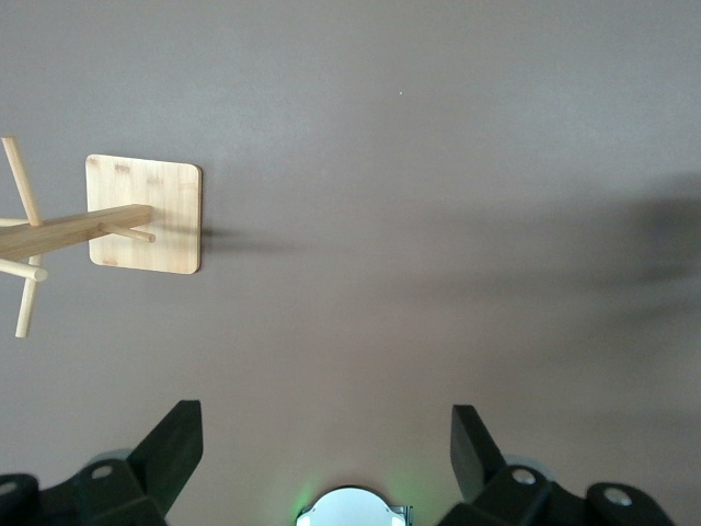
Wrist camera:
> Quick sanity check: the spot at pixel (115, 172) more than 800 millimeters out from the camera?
No.
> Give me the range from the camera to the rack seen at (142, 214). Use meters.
Around 0.586 meters.
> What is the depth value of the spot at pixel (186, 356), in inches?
Looks like 26.4 inches.
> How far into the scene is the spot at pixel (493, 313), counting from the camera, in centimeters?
Roughly 64.9 centimeters.
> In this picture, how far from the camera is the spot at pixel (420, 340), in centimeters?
66.0 centimeters.
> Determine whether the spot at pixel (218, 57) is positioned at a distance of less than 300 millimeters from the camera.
No.
